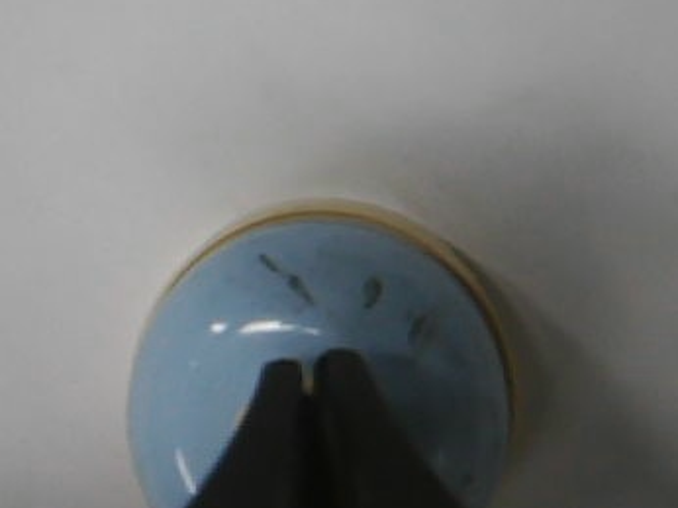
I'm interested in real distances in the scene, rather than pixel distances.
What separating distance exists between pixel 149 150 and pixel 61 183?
0.052ft

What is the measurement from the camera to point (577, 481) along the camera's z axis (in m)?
0.162

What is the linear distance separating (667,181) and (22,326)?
10.8 centimetres

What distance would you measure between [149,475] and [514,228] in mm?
68

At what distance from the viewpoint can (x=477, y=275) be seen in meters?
0.159

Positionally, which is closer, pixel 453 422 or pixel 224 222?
pixel 453 422

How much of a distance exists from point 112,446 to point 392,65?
78mm

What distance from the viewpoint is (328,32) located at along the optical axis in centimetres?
15.5

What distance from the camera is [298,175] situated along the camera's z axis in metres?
0.158

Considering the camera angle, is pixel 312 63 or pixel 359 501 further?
pixel 312 63

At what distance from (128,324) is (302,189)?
37mm

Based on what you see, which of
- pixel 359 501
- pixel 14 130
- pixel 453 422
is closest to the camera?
pixel 359 501

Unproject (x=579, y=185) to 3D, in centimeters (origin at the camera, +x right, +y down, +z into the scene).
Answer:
(3.9, -1.1, 15.6)

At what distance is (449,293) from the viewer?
5.56 inches

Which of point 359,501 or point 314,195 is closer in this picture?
point 359,501

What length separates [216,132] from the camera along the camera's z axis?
0.515ft

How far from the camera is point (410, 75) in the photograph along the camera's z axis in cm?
15.6

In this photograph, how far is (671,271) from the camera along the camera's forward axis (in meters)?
0.157

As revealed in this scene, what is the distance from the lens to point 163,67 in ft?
0.514

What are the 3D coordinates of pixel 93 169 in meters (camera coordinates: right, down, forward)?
(-0.041, -0.014, 0.158)

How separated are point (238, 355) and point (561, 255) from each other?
0.056m

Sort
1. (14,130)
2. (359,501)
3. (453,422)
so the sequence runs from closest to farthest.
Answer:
(359,501)
(453,422)
(14,130)

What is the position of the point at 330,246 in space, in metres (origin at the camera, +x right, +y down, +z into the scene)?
(-0.001, -0.001, 0.140)
